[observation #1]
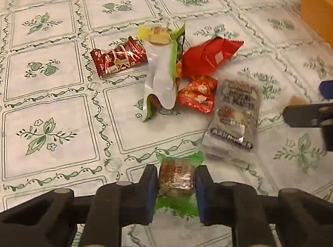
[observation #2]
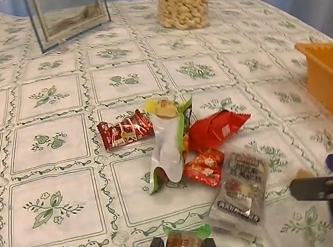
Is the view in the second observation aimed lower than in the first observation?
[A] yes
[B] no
[B]
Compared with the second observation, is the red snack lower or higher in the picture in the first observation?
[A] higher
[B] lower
[A]
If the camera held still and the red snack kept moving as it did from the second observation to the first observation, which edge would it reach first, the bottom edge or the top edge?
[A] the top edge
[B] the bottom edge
[A]
